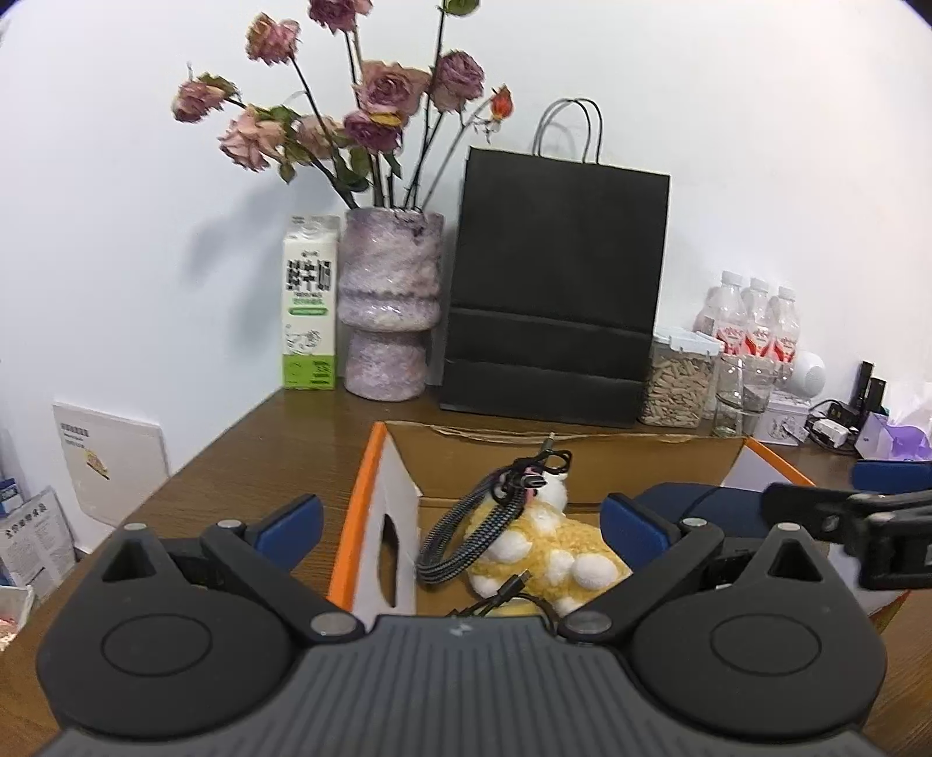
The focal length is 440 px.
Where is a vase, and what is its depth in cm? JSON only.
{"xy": [389, 251], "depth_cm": 48.2}
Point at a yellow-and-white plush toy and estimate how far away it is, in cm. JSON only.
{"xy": [564, 553], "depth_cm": 22.4}
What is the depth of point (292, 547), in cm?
11.7
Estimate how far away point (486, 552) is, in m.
0.23
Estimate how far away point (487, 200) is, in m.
0.48
